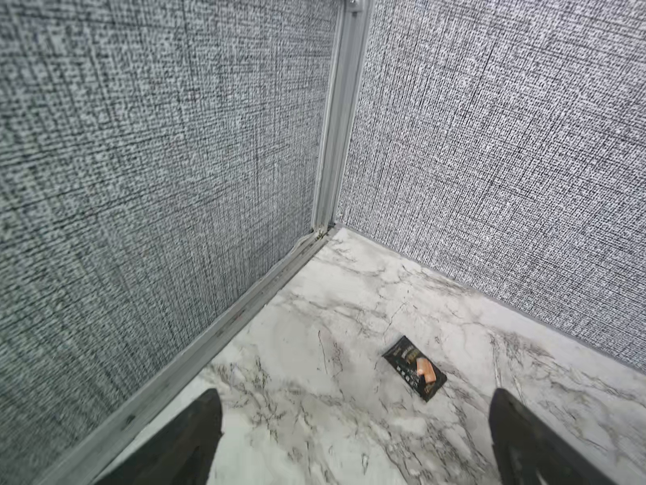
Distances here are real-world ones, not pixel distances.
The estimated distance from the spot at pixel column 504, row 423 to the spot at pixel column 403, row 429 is 27 centimeters.
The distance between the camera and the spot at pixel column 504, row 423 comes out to 8 centimeters.
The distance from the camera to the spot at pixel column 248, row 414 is 30 centimeters.
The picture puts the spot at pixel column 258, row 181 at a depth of 40 centimeters.
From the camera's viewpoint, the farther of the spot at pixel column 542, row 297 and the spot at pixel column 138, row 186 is the spot at pixel column 542, row 297.
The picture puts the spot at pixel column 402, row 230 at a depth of 55 centimeters.
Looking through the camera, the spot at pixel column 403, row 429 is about 30 centimeters away.
